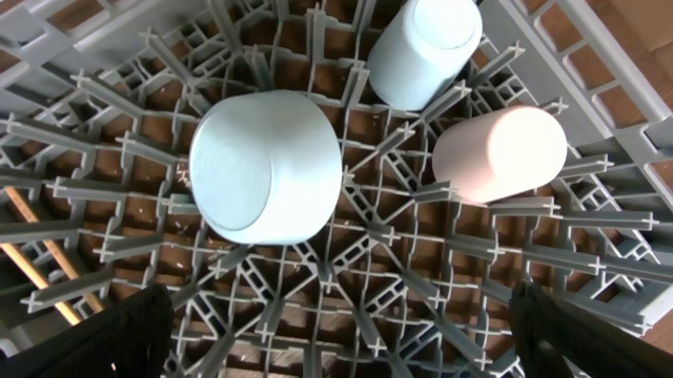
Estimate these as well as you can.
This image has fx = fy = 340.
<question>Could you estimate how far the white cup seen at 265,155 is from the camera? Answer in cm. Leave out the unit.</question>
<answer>20.7</answer>
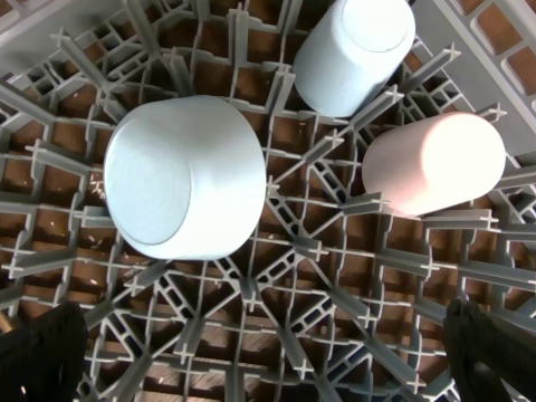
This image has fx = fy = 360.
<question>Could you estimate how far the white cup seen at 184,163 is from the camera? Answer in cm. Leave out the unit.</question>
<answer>20.6</answer>
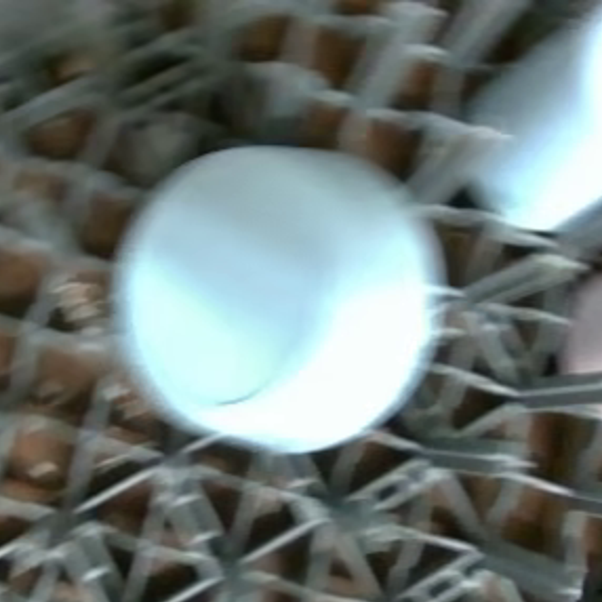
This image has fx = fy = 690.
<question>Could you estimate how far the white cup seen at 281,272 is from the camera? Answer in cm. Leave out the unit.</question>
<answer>21.8</answer>
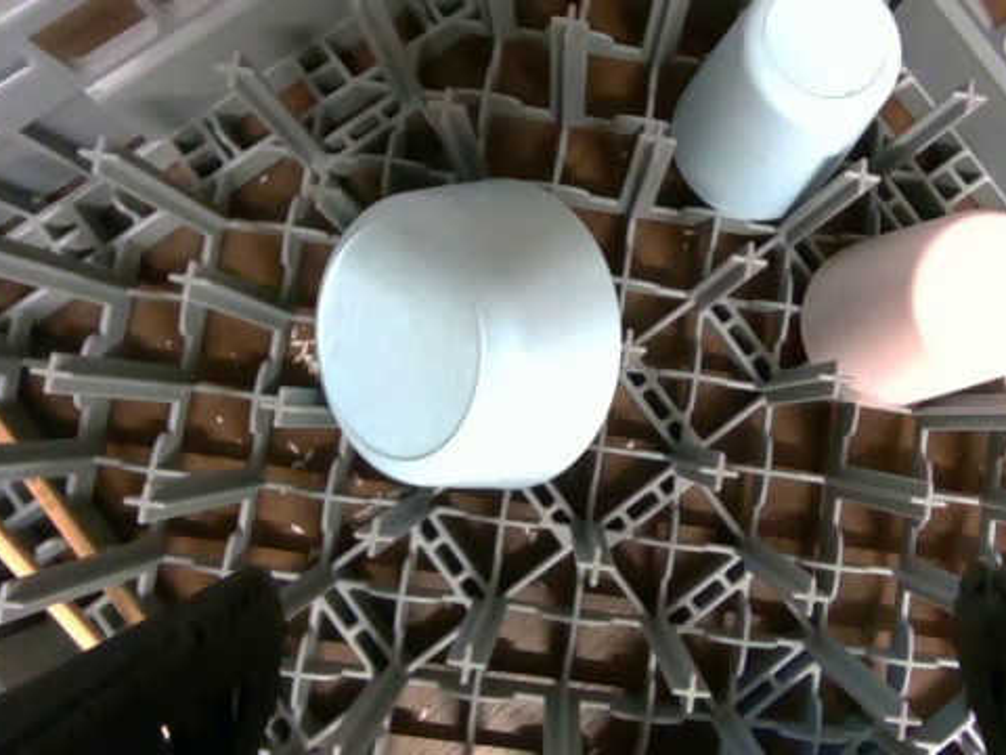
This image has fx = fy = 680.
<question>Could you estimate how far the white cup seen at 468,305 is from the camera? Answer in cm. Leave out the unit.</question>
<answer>20.6</answer>
